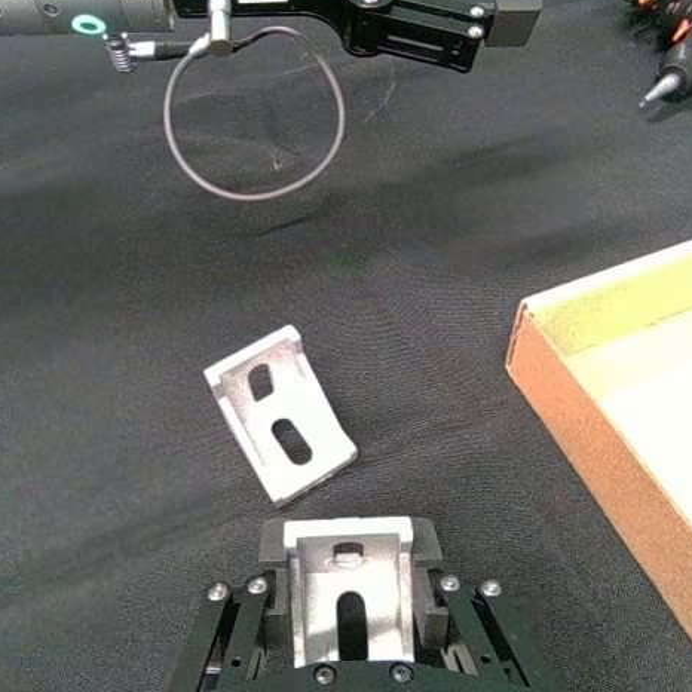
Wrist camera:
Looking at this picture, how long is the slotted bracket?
5.5 cm
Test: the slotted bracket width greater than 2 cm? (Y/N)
Y
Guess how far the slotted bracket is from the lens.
22.5 cm
